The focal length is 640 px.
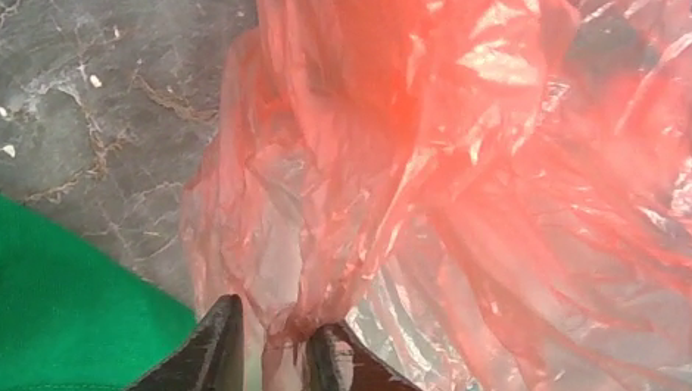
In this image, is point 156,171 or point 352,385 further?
point 156,171

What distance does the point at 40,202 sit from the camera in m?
0.171

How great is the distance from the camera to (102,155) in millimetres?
181

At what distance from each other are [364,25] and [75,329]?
0.355 feet

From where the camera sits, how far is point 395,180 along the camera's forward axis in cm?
14.7

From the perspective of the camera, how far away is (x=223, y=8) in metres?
0.204

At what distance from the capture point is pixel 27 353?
0.151 m

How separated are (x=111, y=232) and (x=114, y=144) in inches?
1.04

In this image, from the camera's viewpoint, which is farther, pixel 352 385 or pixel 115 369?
pixel 115 369

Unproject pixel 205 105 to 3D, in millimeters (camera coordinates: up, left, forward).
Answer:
(29, 45, 202)

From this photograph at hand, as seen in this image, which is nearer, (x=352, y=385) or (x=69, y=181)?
(x=352, y=385)

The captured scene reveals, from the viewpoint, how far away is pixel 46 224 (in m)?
0.165

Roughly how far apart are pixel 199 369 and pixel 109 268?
0.091 m

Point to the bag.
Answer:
[530,140]

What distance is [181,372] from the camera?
93 mm

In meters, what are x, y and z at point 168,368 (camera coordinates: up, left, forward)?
(-0.027, 0.028, 0.096)

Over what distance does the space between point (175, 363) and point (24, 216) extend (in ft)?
0.295

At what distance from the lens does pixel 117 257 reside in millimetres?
187
